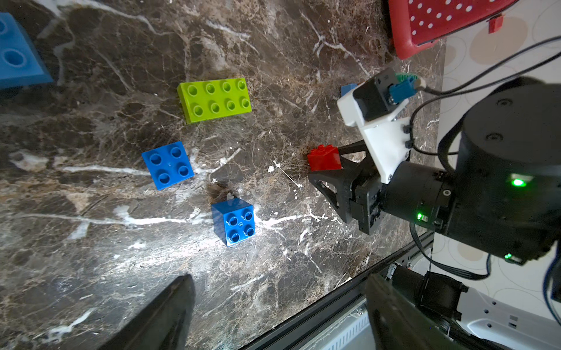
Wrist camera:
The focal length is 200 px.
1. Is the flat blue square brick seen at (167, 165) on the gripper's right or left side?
Confirmed: left.
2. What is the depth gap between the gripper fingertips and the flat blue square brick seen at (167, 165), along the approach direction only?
The flat blue square brick seen at (167, 165): 9.2 cm.
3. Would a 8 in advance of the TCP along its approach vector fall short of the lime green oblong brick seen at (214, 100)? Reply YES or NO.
NO
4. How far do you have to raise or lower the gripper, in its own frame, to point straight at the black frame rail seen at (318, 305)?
The up/down offset of the black frame rail seen at (318, 305) from the tool axis, in the tool frame, is 25.6 cm down.
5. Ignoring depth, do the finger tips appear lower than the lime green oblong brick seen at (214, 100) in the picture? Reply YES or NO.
YES.
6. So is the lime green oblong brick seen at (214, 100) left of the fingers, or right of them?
From what I can see, left.
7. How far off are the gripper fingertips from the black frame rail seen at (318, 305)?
Something like 30.3 cm.
